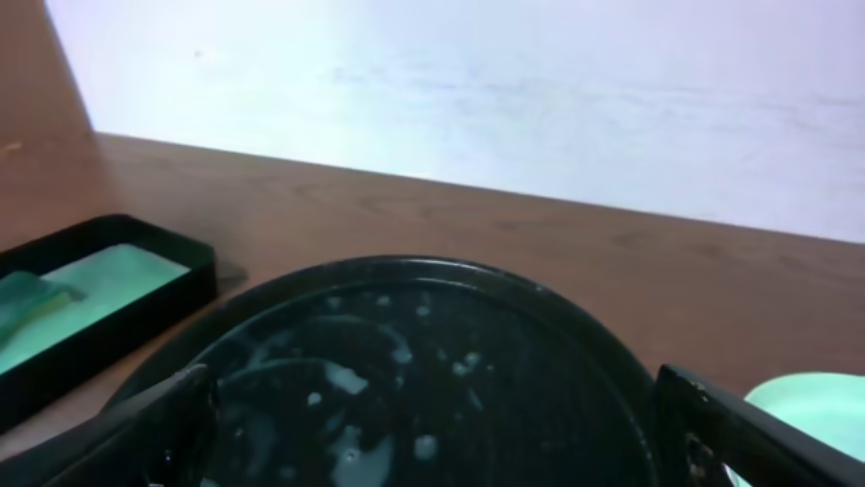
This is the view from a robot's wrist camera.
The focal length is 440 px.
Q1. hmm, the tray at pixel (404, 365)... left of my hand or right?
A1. I'd say left.

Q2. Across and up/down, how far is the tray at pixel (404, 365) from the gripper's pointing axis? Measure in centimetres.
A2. Shift 1.9cm left and 14.9cm down.

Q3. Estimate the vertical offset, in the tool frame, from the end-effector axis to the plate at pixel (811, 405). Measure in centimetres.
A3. Go 14.1cm down.

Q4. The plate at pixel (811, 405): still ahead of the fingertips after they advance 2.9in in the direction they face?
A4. yes

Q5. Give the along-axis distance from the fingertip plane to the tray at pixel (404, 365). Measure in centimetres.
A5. 18.8cm in the pointing direction.

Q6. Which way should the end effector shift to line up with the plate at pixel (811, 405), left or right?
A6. Right, no doubt.

